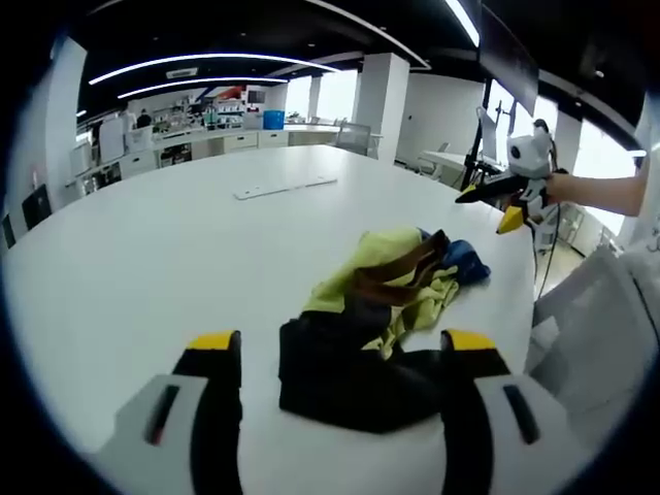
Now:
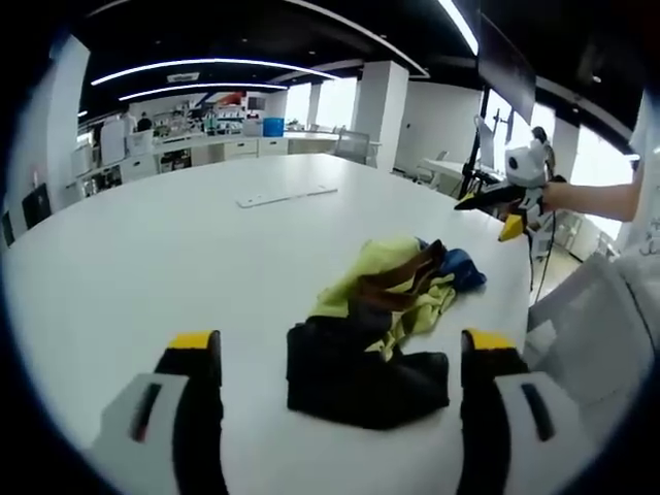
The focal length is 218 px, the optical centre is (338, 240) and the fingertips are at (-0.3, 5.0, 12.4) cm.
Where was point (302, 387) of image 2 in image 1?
[295, 386]
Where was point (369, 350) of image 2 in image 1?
[366, 348]
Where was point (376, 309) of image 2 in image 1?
[374, 304]
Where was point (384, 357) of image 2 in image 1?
[382, 355]
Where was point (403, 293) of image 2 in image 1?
[404, 286]
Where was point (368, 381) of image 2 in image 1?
[364, 380]
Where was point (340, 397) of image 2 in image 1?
[334, 398]
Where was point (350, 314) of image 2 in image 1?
[346, 309]
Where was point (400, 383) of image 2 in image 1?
[397, 383]
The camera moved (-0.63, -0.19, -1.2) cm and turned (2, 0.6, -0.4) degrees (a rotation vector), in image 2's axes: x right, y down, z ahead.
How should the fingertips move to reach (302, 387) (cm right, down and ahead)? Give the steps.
Same point in image 1: (295, 386)
Lens distortion: too large to triangulate
Depth by eye ≈ 14.5 cm
Right of the camera ≈ -2.9 cm
Down from the camera ≈ 11.9 cm
From the fingertips = (right, down, depth) − fingertips = (-2.9, 11.9, 14.5) − (-0.3, 5.0, 12.4) = (-2.6, 6.9, 2.1) cm
Would the fingertips close on that exact spot? no
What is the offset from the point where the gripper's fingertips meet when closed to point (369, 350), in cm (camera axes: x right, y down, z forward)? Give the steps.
Same point in image 1: (366, 348)
Lens distortion: small
Without the rotation = (366, 348) rotated by (-2, -0.6, 0.4) degrees = (363, 358)
Shift in y = 358 − 350 = 8 px, too small to triangulate
Depth by eye ≈ 16.4 cm
Right of the camera ≈ 2.6 cm
Down from the camera ≈ 9.1 cm
From the fingertips = (right, down, depth) − fingertips = (2.6, 9.1, 16.4) − (-0.3, 5.0, 12.4) = (2.9, 4.1, 4.0) cm
Would the fingertips close on that exact spot? no
